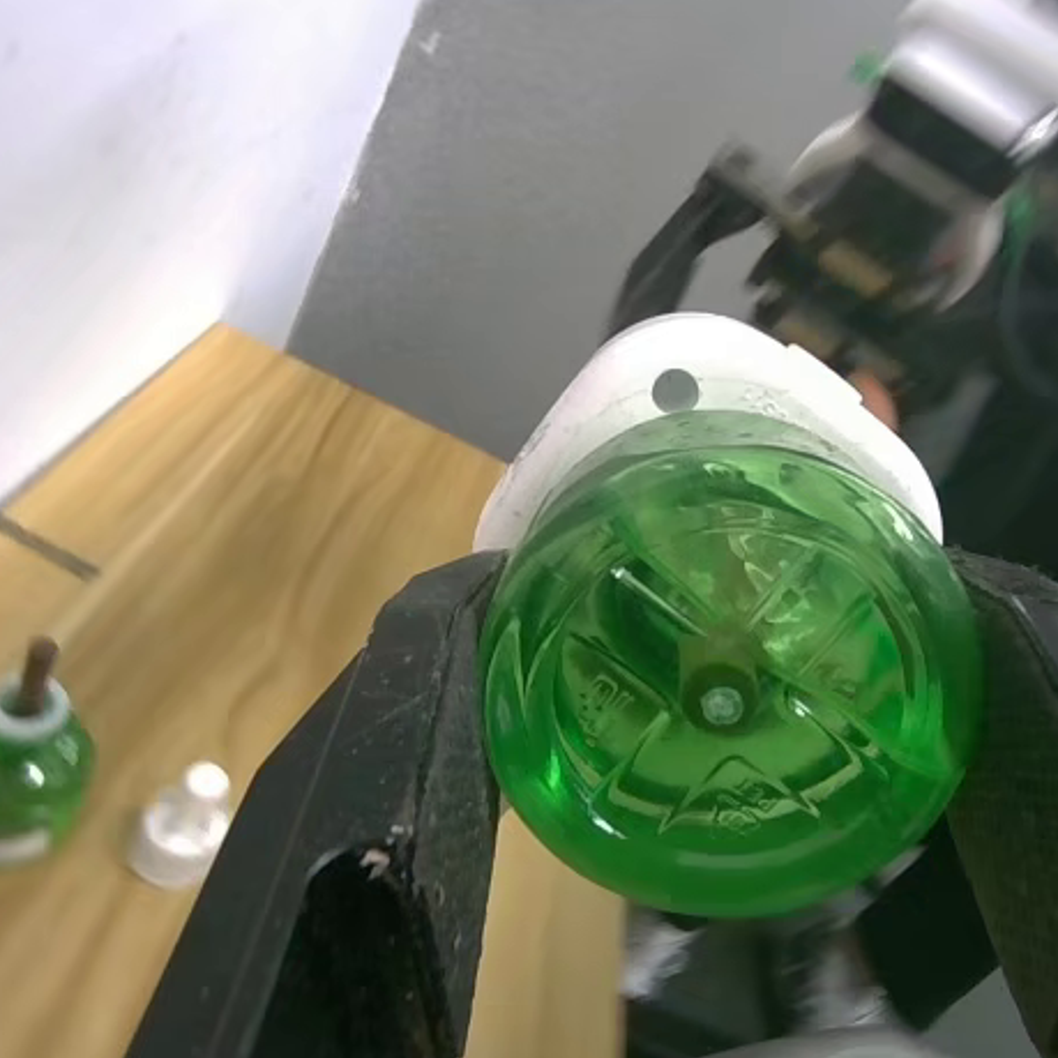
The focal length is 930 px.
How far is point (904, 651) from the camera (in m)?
0.08
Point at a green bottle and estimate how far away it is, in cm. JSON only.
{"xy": [734, 669], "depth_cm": 8.1}
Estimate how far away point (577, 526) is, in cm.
8.0
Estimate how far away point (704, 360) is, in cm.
11.2
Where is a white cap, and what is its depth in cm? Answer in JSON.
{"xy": [180, 830], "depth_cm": 28.9}
